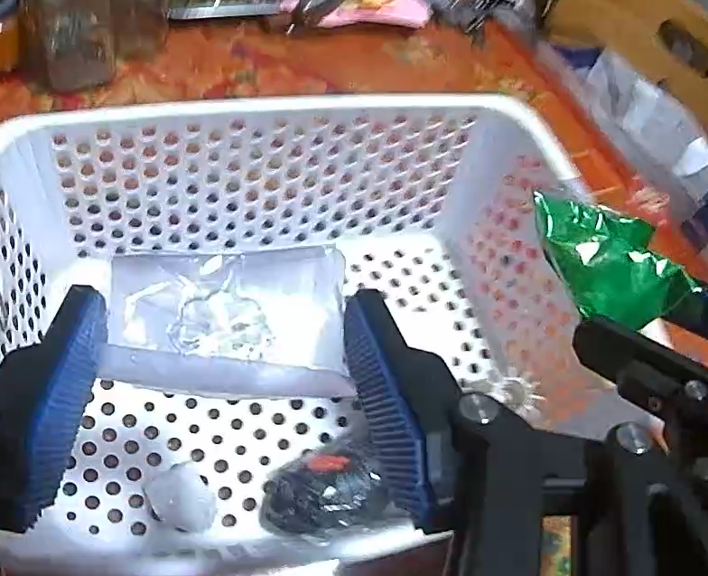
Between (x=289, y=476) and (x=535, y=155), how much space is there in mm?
216

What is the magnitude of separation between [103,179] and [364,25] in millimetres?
381

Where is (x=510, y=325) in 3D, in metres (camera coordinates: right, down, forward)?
(0.101, 0.027, 0.348)

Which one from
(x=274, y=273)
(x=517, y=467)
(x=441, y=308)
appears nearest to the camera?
(x=517, y=467)

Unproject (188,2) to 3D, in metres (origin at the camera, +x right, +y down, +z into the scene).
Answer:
(-0.158, -0.280, 0.478)

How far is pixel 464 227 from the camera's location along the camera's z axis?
0.379m

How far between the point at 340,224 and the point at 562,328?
15.7 cm

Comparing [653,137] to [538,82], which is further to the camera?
[653,137]

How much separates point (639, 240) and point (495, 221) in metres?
0.170

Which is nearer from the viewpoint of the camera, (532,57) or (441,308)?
(441,308)

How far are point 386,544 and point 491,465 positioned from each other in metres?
0.116

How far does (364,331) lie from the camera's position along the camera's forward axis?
0.113 metres

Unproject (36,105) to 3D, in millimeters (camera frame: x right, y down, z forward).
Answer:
(-261, -144, 386)

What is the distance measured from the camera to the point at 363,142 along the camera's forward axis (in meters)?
0.309

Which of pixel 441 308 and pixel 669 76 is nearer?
pixel 441 308

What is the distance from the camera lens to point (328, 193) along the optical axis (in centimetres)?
33.7

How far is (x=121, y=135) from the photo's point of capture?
9.90 inches

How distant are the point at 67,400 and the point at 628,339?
0.154 metres

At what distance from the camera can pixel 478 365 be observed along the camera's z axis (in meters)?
0.351

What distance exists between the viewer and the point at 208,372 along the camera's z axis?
0.378ft

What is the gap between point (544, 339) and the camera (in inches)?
12.46

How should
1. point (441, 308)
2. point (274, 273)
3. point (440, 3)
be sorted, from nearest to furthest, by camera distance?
point (274, 273), point (441, 308), point (440, 3)

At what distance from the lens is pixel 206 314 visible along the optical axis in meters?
0.119
